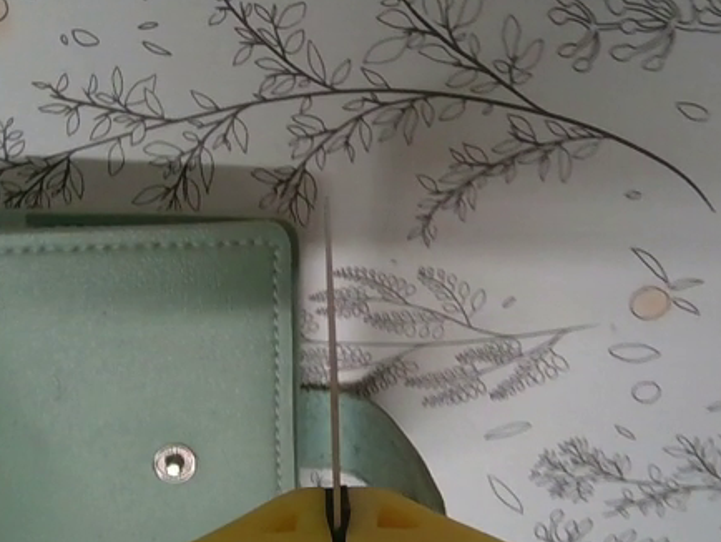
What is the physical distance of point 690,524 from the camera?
16.9 cm

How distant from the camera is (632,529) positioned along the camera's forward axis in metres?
0.169

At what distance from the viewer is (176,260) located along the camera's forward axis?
0.403 feet

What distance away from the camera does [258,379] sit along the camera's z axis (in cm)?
13.5

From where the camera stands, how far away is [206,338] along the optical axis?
0.427 ft

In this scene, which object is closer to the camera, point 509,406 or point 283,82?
point 283,82

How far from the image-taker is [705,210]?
141 millimetres

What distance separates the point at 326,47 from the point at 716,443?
0.131m

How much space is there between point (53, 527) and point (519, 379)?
112 mm

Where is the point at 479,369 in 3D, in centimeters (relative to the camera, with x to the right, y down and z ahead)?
(2.7, 2.3, 15.2)

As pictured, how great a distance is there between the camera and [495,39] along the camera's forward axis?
12.8 centimetres

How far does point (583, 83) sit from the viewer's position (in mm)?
132

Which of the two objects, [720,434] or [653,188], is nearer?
[653,188]

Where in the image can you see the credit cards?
(331, 358)

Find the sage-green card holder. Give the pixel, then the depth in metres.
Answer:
(108,408), 0.133 metres

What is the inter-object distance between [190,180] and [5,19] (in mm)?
47

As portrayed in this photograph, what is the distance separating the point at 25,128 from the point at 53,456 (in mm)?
70

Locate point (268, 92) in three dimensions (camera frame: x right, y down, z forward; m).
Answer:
(-0.019, -0.036, 0.129)
